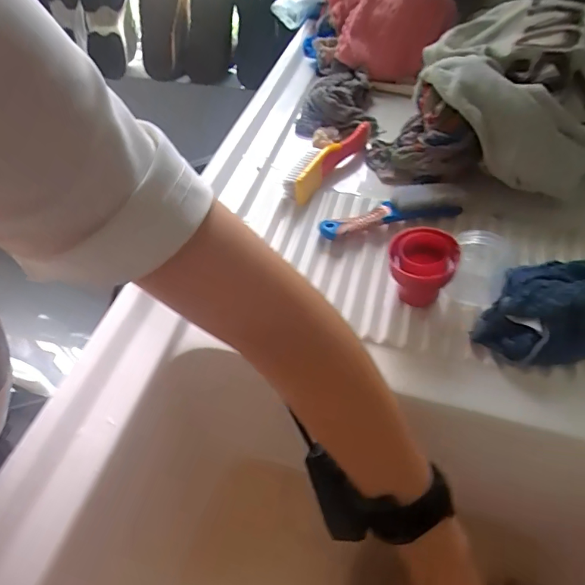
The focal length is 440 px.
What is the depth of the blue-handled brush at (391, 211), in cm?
46.1
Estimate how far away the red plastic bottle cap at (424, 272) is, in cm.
38.3
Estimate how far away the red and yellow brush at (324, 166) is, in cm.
52.1
